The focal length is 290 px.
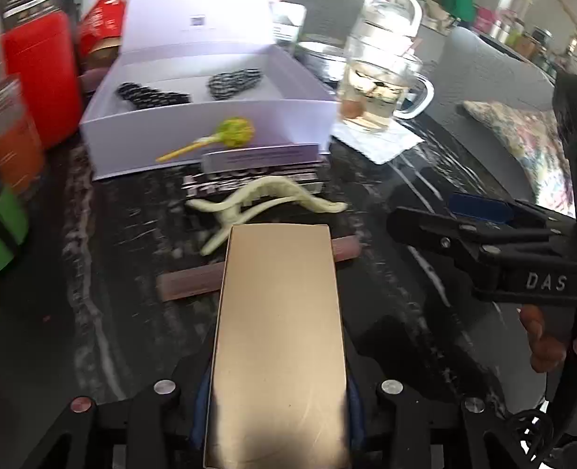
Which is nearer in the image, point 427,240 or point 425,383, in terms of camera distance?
point 427,240

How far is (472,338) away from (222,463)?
0.19m

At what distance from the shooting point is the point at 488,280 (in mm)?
85

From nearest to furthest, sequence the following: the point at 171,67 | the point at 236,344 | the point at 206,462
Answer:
the point at 206,462 → the point at 236,344 → the point at 171,67

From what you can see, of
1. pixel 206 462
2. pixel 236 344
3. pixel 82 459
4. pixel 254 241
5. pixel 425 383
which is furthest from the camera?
pixel 425 383

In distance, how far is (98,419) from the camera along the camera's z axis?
0.06 m

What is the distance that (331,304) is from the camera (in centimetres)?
9.8

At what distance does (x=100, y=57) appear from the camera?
295mm

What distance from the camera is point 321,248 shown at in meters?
0.11

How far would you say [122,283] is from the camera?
6.22 inches

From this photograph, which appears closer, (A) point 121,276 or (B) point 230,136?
(A) point 121,276

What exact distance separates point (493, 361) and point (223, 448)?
0.20 metres

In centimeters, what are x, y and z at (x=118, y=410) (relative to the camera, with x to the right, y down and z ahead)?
(-5.0, 5.2, 6.3)

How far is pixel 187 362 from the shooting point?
0.283ft

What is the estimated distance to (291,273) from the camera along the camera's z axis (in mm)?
104

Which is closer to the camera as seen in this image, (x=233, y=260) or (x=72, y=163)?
(x=233, y=260)

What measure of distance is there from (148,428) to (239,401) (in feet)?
0.10

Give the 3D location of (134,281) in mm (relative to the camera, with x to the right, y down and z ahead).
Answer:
(-96, 28, 160)

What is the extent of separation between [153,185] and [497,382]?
313 mm

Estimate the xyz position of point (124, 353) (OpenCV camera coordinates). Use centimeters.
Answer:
(-9.1, 6.5, 13.1)

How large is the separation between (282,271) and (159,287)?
0.319ft

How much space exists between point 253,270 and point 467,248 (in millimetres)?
85

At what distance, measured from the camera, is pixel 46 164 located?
207 mm
